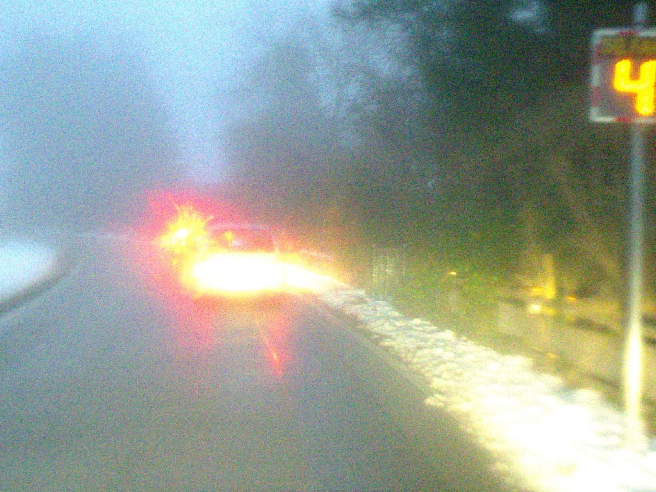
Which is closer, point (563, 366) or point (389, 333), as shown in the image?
point (563, 366)

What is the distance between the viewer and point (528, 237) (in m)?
15.0

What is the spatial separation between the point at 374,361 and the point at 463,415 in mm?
4096

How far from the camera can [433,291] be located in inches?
821

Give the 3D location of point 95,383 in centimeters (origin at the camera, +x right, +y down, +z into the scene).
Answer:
(-218, 128, 1317)

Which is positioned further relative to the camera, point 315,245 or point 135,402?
point 315,245

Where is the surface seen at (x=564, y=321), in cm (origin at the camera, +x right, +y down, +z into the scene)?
(215, 69, 1280)

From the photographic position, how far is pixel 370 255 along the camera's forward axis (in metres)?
28.1

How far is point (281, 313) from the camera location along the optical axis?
23.5 metres

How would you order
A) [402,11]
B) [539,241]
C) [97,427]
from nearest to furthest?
[97,427], [539,241], [402,11]

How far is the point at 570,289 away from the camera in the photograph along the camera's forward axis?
14.0 meters

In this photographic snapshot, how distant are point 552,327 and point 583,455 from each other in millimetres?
4705

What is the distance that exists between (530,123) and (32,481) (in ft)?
16.6

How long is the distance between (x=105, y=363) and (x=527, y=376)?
446 centimetres

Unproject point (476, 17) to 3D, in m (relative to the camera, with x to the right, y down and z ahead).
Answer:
(1.32, -2.00, 12.41)

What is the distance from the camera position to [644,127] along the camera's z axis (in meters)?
8.27

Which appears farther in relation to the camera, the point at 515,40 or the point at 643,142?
the point at 515,40

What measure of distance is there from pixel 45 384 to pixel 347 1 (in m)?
6.95

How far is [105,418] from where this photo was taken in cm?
1092

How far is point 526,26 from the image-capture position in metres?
12.0

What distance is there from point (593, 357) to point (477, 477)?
3497 mm

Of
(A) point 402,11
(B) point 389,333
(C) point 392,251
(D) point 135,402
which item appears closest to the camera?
(D) point 135,402

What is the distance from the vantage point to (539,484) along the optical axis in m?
8.21
